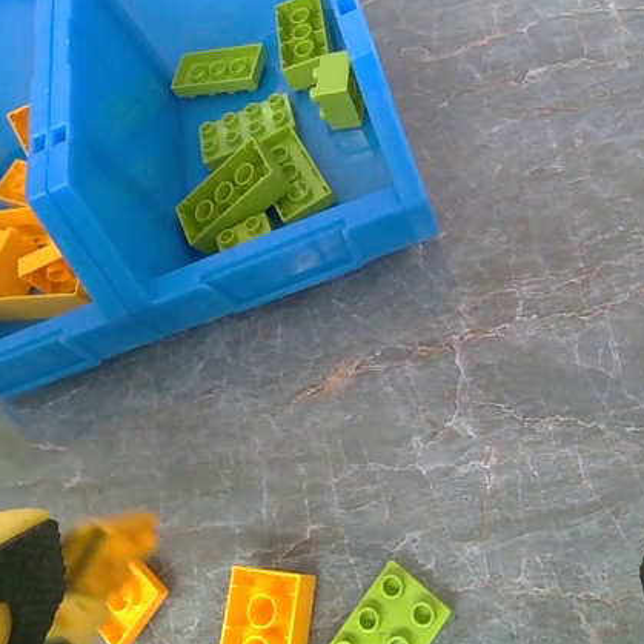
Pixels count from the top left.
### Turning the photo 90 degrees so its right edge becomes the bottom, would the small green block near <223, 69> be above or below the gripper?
above

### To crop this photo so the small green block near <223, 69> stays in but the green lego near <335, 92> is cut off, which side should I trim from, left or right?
right

